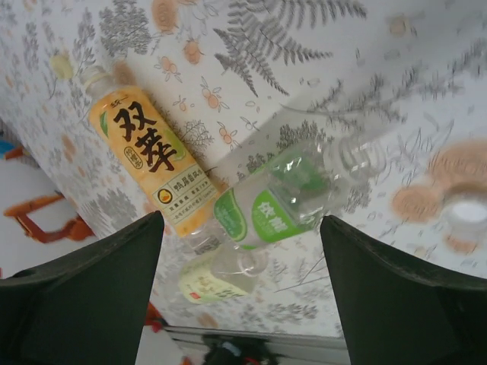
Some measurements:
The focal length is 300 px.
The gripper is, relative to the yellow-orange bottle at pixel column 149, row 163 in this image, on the right.
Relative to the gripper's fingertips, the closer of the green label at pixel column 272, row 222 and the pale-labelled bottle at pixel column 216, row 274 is the green label.
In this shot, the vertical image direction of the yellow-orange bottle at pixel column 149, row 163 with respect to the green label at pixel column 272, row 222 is up.
